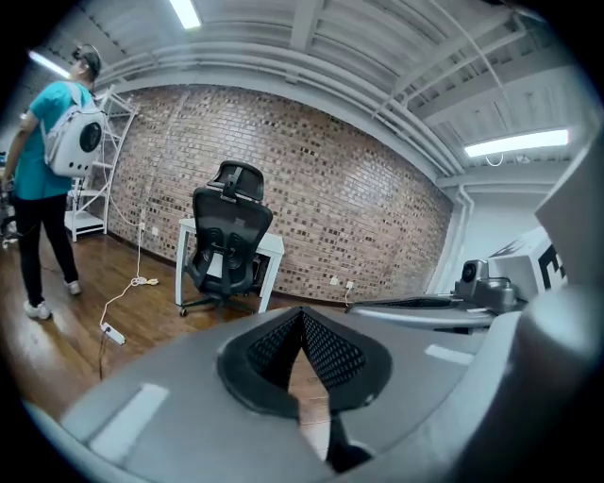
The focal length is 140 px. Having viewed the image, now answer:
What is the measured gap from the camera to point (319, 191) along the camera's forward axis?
155.5 centimetres

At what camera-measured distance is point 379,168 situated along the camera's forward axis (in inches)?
63.68

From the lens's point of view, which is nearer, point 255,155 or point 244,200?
point 244,200

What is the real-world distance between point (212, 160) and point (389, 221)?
232.2 cm

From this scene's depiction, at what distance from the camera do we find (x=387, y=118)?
128.7 cm

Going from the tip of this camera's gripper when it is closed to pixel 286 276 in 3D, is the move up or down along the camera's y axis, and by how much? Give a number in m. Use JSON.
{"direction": "down", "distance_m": 0.404}

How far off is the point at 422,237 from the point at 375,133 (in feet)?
5.813

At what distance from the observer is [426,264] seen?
6.788 feet

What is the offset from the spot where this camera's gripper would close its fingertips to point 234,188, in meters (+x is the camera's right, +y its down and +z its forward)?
(-0.361, -0.323, 0.581)

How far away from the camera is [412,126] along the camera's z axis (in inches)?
47.70

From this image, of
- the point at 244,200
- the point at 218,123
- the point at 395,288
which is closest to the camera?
the point at 244,200

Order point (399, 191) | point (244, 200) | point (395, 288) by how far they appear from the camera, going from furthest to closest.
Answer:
1. point (395, 288)
2. point (399, 191)
3. point (244, 200)

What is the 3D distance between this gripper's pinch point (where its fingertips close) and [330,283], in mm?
1791

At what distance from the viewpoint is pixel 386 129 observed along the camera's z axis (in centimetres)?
151.4

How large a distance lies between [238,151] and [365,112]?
1720mm

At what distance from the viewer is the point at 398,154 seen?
1625mm

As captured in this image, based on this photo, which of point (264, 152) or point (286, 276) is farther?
point (286, 276)

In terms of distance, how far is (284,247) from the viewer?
5.255ft

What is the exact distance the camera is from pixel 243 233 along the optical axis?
2.835 ft

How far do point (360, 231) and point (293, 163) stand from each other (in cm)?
113.9

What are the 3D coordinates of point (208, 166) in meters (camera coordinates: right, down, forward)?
(-1.025, -0.801, 1.303)

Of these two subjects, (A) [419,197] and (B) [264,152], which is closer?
(B) [264,152]

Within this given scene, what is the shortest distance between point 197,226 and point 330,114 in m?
1.884

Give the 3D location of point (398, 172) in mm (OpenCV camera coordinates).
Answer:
(1383, -948, 1670)

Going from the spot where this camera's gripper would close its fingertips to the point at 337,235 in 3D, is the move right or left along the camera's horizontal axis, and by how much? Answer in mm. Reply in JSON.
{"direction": "right", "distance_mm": 430}

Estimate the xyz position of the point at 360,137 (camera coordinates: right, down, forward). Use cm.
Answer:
(76.6, -130.3, 150.8)

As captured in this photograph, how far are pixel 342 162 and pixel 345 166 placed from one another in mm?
64
